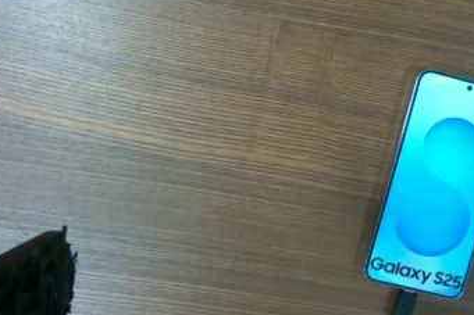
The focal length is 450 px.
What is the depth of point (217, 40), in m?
0.294
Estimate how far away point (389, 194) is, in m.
0.300
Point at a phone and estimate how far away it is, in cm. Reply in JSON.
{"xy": [462, 111], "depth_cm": 29.7}
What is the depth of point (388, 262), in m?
0.302
